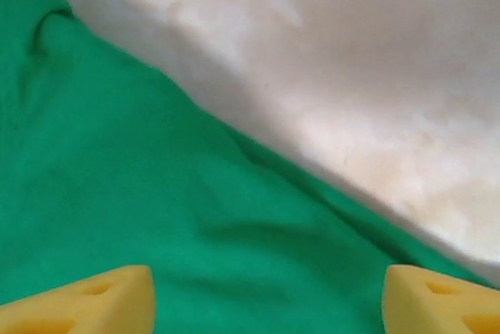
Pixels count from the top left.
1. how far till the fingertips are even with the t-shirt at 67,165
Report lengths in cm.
approximately 7.6 cm
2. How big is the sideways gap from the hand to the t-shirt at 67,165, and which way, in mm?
76 mm to the left
